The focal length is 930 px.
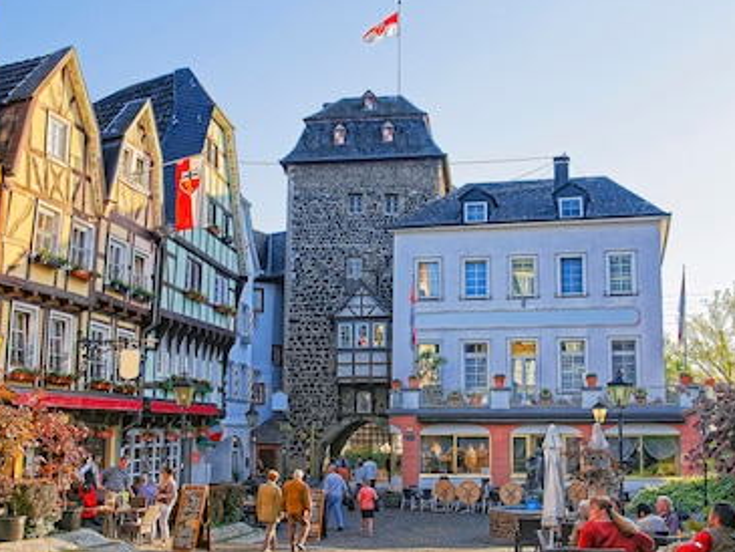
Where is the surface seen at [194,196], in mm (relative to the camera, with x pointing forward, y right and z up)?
(30388, -5645, 2582)

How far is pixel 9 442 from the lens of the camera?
16.5 metres

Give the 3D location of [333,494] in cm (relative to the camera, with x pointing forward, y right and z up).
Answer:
(2266, -84, -540)

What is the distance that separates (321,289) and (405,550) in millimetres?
26952

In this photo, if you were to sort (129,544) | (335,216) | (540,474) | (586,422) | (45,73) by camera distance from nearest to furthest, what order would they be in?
1. (129,544)
2. (45,73)
3. (540,474)
4. (586,422)
5. (335,216)

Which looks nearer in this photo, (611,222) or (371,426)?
(611,222)

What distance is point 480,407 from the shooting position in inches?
1346

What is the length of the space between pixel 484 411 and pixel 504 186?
36.2ft

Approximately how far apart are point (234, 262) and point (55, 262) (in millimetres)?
13724

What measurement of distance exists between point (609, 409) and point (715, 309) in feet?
58.1

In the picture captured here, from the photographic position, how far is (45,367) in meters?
22.5

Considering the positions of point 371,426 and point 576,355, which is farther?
point 371,426

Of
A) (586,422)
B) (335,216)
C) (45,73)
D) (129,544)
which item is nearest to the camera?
(129,544)

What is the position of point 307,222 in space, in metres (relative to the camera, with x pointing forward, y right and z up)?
(44.96, -2.92, 2.57)

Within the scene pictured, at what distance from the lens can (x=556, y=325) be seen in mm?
36643

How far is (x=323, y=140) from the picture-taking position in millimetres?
46058

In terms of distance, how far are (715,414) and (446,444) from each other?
21.5 m

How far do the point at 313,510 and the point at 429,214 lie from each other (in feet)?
68.4

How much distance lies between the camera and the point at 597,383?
3445cm

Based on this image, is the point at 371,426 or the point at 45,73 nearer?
the point at 45,73

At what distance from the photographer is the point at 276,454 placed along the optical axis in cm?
4347

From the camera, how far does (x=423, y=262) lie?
3853 centimetres

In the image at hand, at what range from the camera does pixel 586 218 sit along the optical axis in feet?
121
